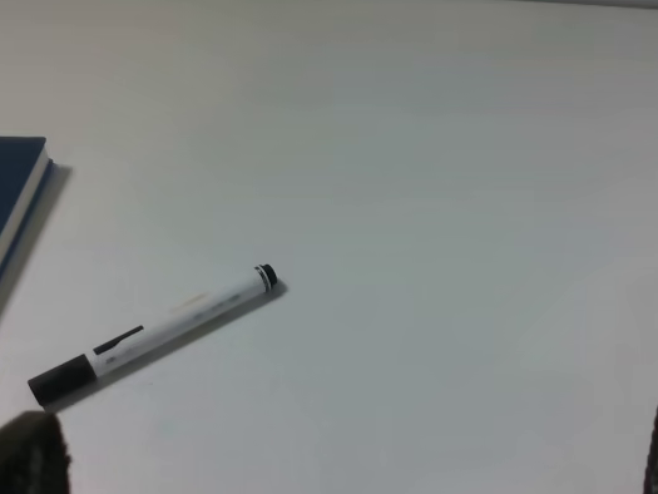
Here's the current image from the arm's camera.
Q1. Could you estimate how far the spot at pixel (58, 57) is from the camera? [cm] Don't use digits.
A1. Sixty centimetres.

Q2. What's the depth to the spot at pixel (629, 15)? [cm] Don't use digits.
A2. Sixty-four centimetres.

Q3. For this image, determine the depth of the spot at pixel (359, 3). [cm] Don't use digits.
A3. Sixty-five centimetres.

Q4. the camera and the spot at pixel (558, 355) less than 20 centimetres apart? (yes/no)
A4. No.

